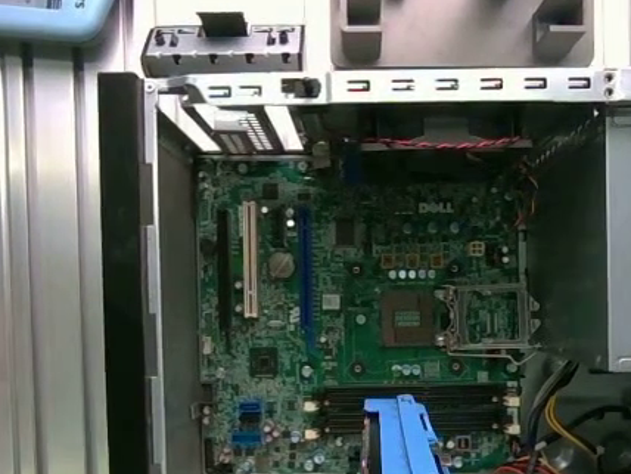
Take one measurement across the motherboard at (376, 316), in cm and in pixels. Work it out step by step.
Actual size ~ 24.6 cm
Edges: (201, 319), (530, 314)
Apparent size = sqrt((530 - 201)**2 + (319 - 314)**2) = 329 px
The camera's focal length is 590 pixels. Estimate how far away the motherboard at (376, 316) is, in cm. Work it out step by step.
Distance = focal length * actual size / apparent size = 590 * 24.6 / 329 = 44.1 cm
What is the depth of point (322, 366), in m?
0.445
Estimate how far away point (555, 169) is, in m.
0.385
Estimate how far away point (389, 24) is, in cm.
45.3
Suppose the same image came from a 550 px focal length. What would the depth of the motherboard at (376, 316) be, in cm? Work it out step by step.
Distance = focal length * actual size / apparent size = 550 * 24.6 / 329 = 41.1 cm
